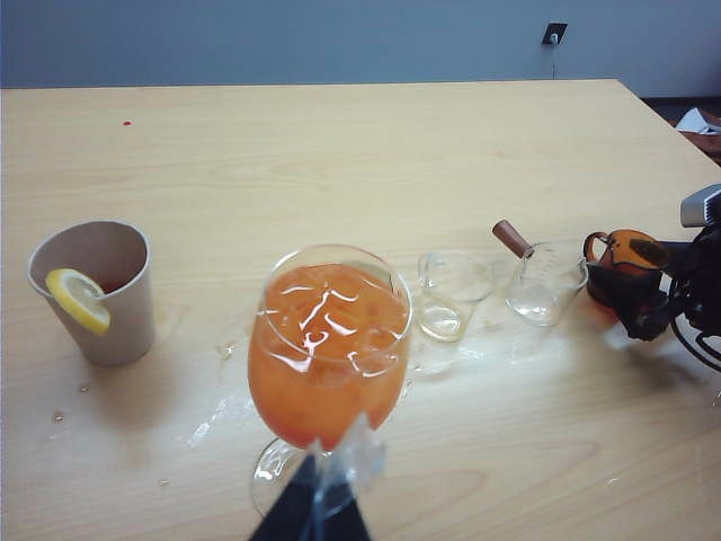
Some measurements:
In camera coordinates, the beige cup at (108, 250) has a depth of 38.3 centimetres.
